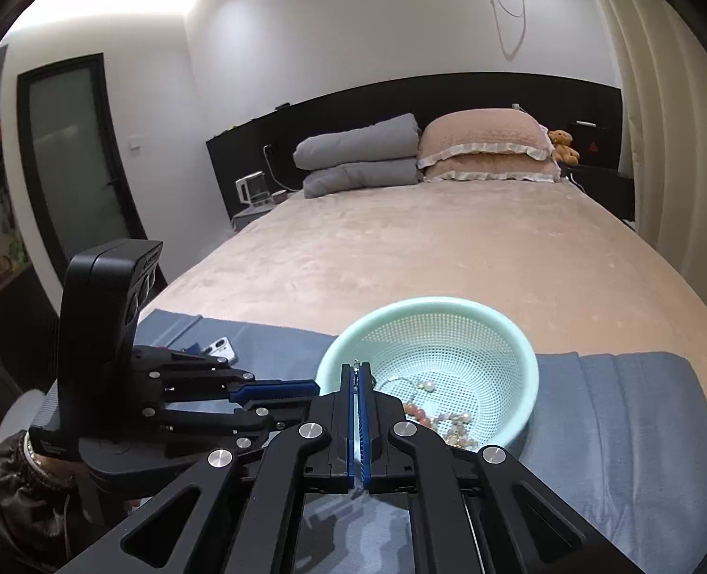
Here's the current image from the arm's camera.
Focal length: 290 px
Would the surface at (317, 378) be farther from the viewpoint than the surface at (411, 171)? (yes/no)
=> no
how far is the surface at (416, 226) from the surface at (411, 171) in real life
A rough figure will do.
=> 63 cm
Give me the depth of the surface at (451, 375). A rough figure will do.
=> 32 cm
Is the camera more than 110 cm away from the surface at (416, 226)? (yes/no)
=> no
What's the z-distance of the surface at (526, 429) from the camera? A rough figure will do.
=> 23 cm
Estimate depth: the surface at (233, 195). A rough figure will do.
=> 212 cm
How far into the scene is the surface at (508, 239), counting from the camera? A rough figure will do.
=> 60 cm
